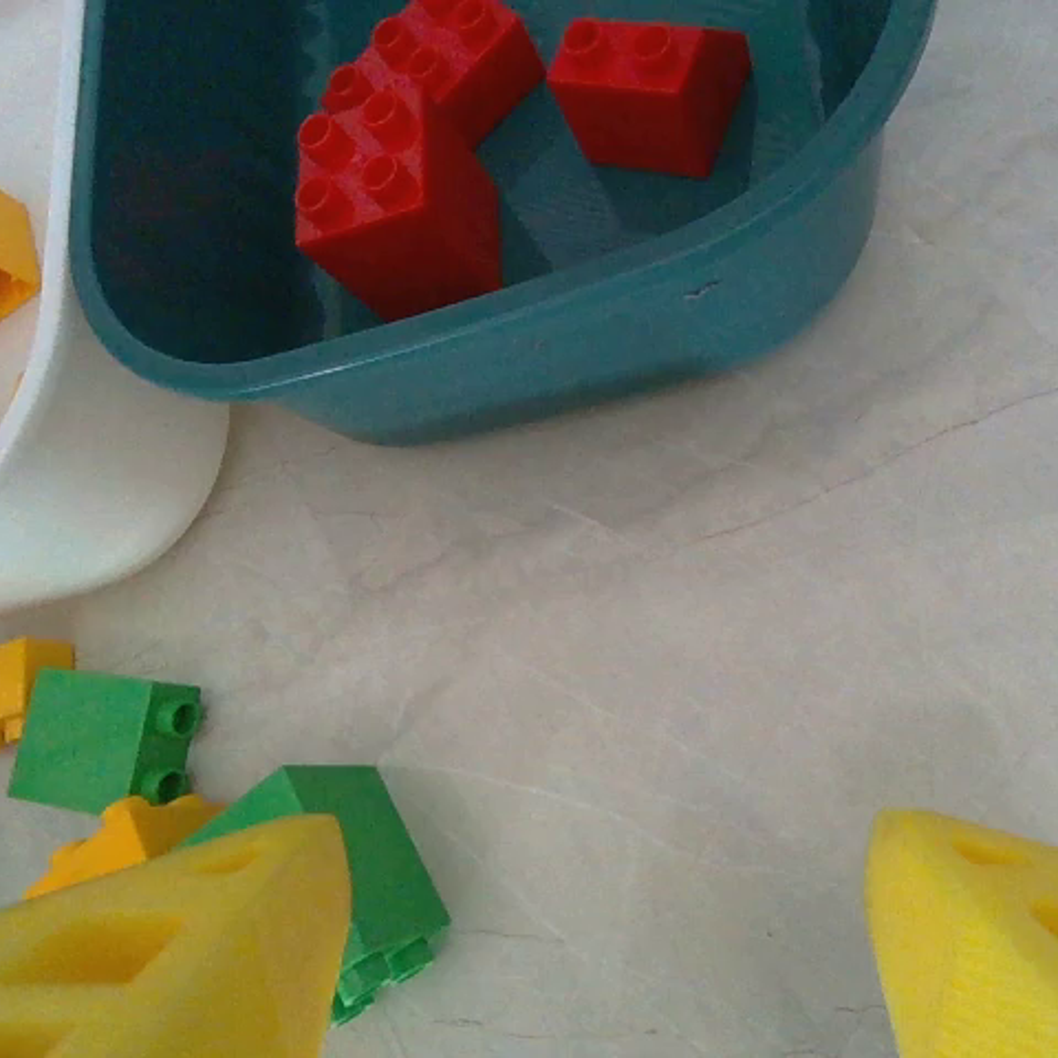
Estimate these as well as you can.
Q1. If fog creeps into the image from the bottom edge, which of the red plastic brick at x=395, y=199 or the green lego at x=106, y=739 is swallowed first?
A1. The green lego.

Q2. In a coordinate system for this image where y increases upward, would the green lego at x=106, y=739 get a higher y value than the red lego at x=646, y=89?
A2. No.

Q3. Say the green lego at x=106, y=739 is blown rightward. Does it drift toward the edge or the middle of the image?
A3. The middle.

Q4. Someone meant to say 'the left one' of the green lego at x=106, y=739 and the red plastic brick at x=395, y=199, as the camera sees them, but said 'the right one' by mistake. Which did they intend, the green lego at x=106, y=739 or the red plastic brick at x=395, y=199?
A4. The green lego.

